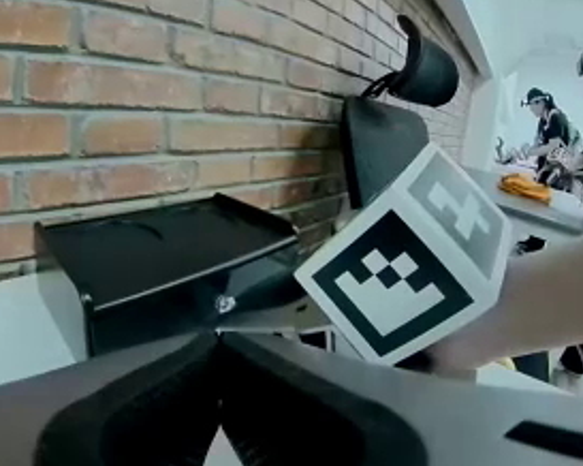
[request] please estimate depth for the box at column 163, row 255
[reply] 0.276 m
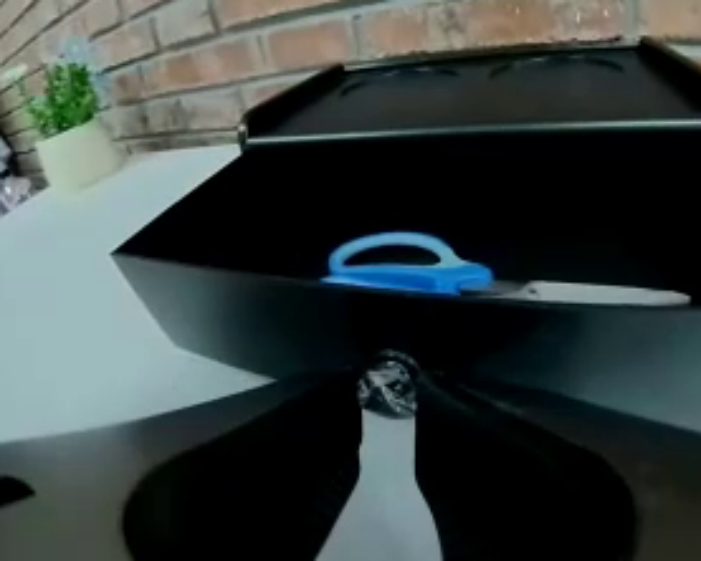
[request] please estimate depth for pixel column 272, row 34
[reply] 0.353 m
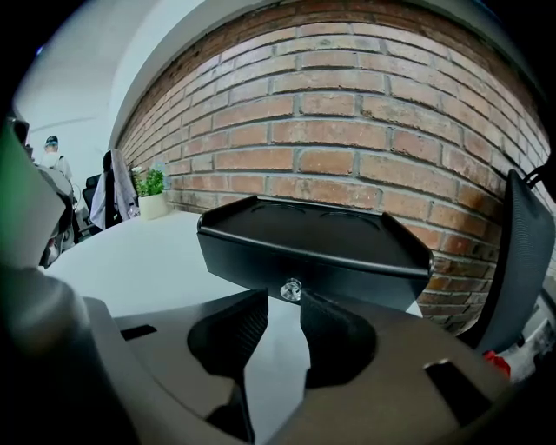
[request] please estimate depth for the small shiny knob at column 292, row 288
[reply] 0.109 m
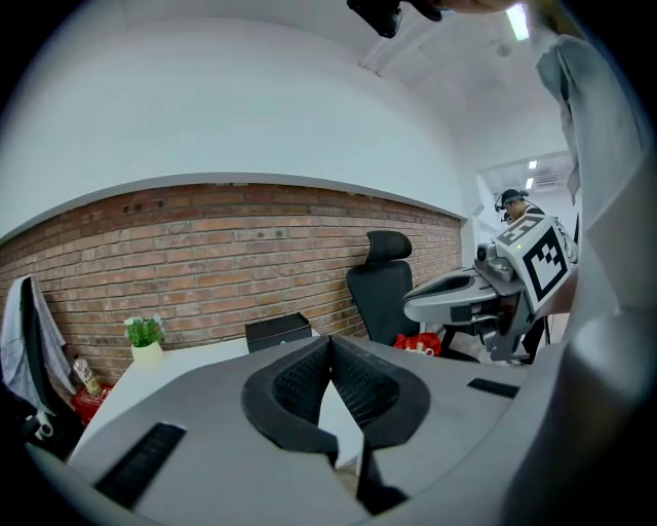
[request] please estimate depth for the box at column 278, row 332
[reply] 0.541 m
